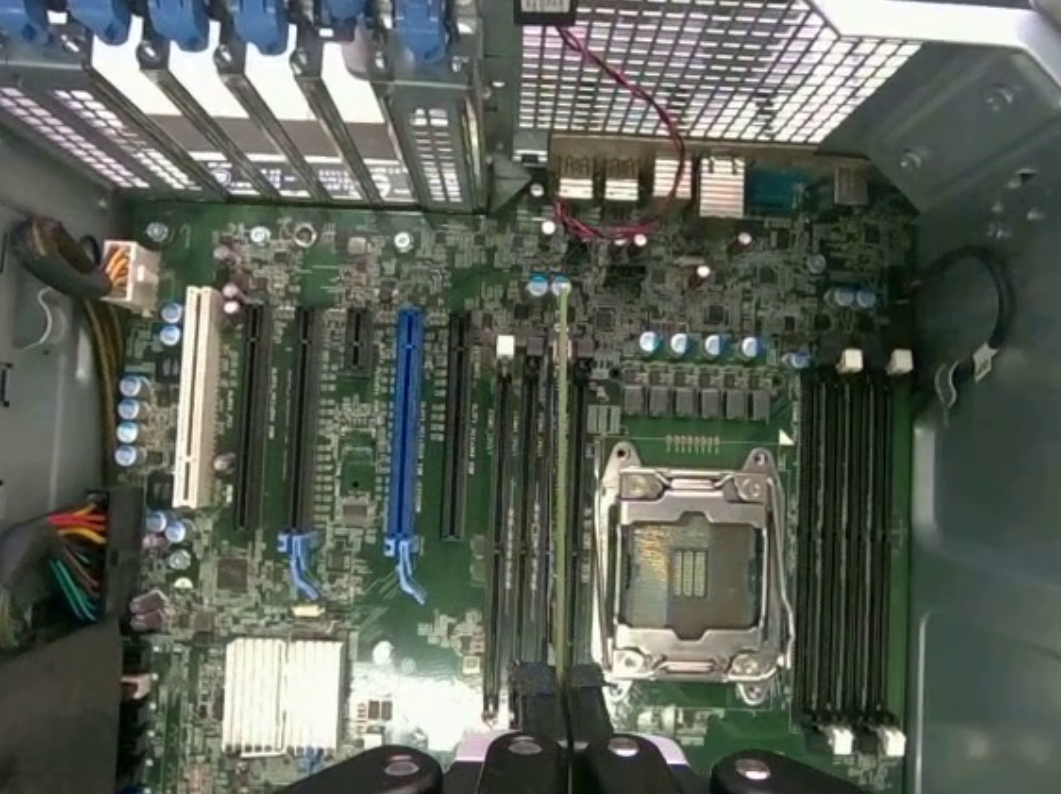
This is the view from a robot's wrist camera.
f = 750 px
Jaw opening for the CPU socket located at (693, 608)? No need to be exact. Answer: 3 inches
